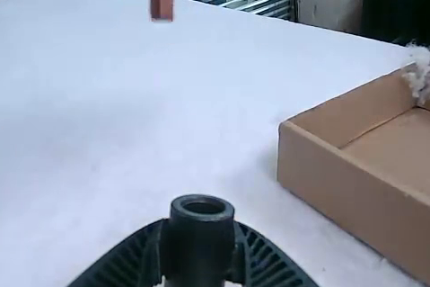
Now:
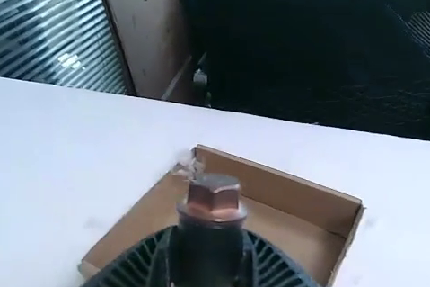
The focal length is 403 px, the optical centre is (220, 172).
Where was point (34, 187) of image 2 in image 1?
[217, 74]
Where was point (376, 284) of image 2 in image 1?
out of view
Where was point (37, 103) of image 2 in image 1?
[230, 16]
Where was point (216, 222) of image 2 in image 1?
moved
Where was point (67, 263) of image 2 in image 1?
[241, 139]
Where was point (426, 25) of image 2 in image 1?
out of view
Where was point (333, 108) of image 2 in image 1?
out of view
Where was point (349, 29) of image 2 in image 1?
out of view
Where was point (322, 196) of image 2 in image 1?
out of view
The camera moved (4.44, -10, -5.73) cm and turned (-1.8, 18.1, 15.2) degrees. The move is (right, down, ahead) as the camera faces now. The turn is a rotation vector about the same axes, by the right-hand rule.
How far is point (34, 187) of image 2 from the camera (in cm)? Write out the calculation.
Same point in image 1: (217, 74)
Lens distortion: small
With the camera's turn undone = (217, 74) rotated by (1.8, -18.1, -15.2) degrees = (56, 76)
Disparity in y = 76 − 187 = -111 px
Pixels from centre = 76 − 172 = -96 px
Depth = (focal length × move down − pixels from centre × move ahead) ÷ disparity = (403 × (-10) − (-96) × (-5.73)) ÷ (-111) = (-4030 − 550.08) ÷ (-111) = -4580.08 ÷ (-111) = 41.3 cm
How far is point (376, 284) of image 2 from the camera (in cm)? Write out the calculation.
Same point in image 1: out of view, so can't triangulate
Depth ≈ 30.9 cm
